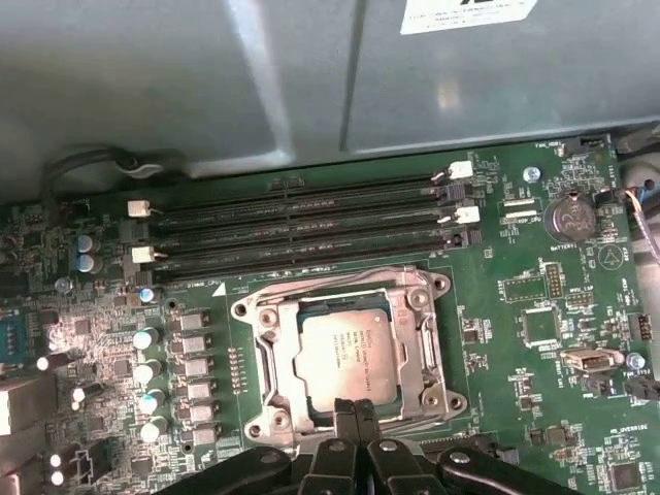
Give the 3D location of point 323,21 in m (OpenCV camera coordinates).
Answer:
(-0.002, -0.051, 0.090)

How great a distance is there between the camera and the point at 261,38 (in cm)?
9.6

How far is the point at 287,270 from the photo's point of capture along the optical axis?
192 millimetres

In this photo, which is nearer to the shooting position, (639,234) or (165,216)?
(165,216)

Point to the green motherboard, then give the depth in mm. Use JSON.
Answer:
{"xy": [526, 310], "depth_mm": 193}

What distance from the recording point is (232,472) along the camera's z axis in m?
0.094

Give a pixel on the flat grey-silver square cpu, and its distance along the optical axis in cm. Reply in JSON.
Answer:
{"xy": [341, 357], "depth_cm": 18.2}

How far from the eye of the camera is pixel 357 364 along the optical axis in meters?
0.182

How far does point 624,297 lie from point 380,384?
0.412 feet

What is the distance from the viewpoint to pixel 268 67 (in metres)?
0.109

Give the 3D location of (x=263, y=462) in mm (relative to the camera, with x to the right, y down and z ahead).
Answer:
(-17, 52, 100)

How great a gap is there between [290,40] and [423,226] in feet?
0.377

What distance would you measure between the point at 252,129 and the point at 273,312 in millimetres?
79

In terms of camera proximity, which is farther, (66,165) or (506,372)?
(506,372)

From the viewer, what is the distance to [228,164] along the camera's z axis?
7.50 inches

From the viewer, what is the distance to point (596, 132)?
7.79 inches

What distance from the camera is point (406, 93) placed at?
132mm

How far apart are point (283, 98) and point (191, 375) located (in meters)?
0.127

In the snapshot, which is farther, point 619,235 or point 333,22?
point 619,235
